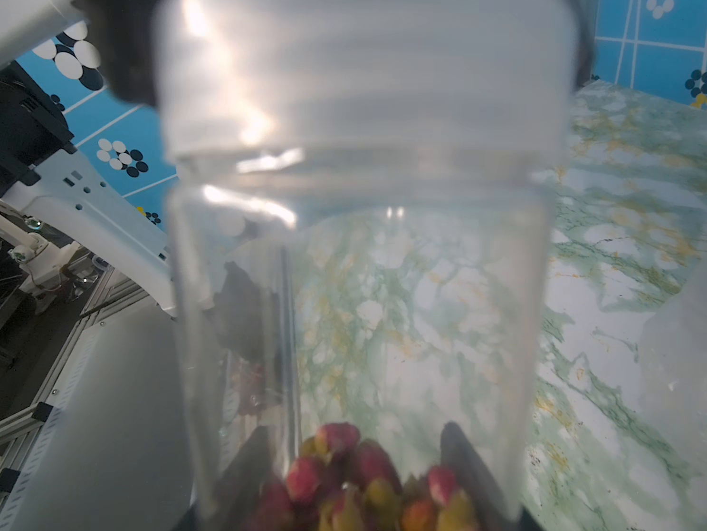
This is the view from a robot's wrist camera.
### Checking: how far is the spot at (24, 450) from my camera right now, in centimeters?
The camera is 55.2 centimeters from the spot at (24, 450).

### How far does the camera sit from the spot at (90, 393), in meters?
The camera is 0.585 meters from the spot at (90, 393).

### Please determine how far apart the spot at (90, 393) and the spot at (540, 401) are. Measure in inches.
The distance is about 29.0 inches.

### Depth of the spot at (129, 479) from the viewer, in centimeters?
44.0 centimeters.

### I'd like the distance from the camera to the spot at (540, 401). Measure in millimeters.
Estimated at 326 millimeters.

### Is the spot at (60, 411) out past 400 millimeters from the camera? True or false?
true

